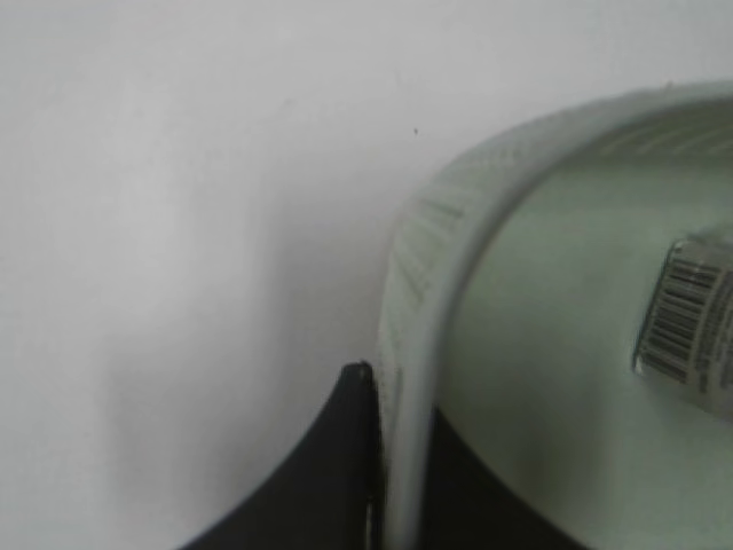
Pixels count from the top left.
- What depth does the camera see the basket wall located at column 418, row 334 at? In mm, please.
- 183 millimeters or so.
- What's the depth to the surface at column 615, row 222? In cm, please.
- That's 18.5 centimeters.
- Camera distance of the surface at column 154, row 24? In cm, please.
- Around 17.0 centimeters.
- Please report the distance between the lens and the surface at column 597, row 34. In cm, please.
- The surface at column 597, row 34 sits about 18.6 centimeters away.
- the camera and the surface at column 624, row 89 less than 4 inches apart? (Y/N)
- N
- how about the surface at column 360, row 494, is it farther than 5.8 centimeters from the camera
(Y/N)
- Y
